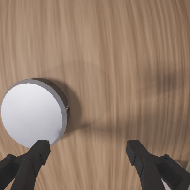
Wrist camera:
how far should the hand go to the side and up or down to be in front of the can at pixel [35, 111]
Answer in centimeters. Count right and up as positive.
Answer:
-6, 2
